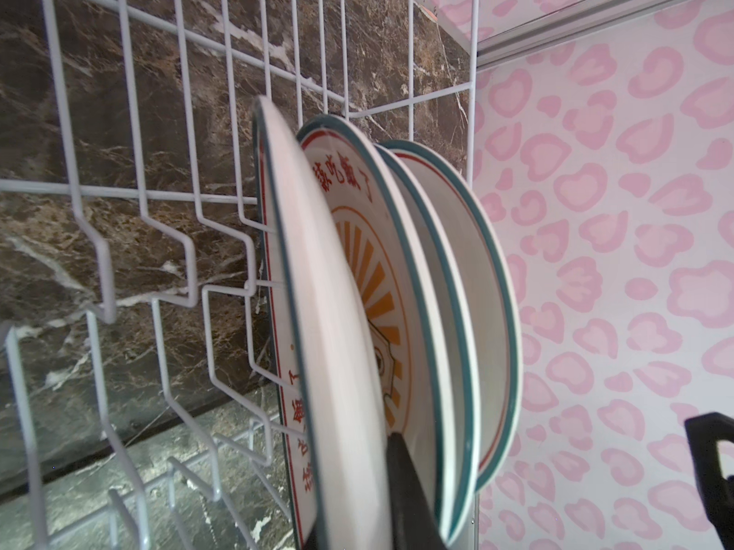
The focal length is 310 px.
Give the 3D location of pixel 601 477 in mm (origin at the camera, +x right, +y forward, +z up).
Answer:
(415, 536, -336)

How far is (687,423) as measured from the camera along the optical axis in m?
0.153

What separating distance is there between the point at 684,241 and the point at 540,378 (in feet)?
0.985

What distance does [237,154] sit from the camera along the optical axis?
21.5 cm

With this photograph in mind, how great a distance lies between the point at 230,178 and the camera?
21.4cm

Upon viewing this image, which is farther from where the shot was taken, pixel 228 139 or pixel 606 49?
pixel 606 49

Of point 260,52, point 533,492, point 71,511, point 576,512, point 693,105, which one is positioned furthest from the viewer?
point 533,492

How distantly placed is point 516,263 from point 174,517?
1.905ft

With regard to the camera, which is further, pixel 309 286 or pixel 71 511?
pixel 71 511

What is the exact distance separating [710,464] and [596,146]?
0.466 m

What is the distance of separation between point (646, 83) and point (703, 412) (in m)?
0.457

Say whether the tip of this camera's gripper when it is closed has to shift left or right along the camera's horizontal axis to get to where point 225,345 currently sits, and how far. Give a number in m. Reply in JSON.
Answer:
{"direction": "left", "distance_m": 0.102}

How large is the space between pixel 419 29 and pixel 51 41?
362 mm

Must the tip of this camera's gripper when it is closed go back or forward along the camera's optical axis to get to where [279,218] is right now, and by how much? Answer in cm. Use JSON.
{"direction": "back", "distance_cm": 2.2}

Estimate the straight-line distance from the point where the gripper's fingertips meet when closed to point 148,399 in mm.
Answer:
163

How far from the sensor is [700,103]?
0.401 m

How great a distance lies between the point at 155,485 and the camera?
194 millimetres

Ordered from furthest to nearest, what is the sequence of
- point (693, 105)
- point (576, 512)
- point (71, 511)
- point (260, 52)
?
point (576, 512)
point (693, 105)
point (260, 52)
point (71, 511)

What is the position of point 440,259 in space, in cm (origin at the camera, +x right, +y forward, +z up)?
(2.3, 9.4, 0.5)

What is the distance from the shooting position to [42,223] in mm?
149

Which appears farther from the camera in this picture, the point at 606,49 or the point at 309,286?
the point at 606,49

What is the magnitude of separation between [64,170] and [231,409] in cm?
16.5

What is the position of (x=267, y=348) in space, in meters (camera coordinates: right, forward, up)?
(-0.078, 0.246, -0.055)

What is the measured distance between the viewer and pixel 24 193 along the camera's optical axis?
0.144 meters

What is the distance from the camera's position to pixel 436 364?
3.20 inches

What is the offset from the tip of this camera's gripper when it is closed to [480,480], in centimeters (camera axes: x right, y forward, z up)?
(4.0, 1.7, -2.0)

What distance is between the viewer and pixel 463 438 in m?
0.088
